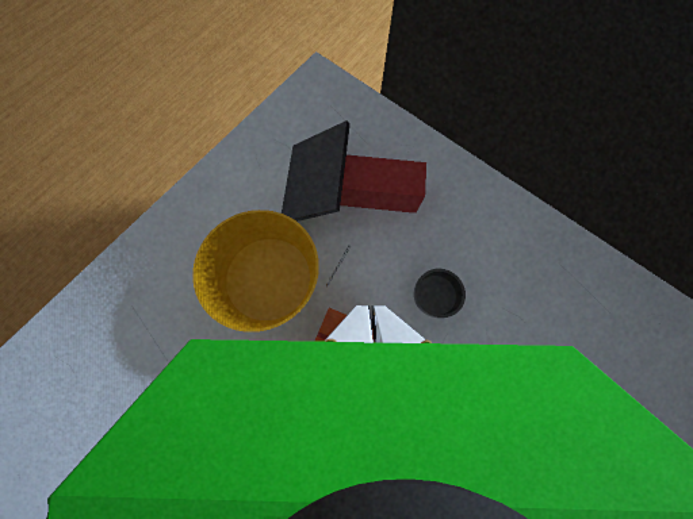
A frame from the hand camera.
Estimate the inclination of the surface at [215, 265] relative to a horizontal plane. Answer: about 77°
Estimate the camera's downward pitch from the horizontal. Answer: about 75°
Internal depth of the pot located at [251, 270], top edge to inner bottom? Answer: about 5 cm
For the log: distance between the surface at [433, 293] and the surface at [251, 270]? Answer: about 21 cm
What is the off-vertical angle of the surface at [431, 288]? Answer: about 90°
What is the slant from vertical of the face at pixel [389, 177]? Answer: about 90°
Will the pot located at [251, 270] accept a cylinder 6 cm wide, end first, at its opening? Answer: yes
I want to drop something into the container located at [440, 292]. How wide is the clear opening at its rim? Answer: about 5 cm
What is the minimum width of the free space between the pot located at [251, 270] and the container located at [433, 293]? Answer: about 11 cm
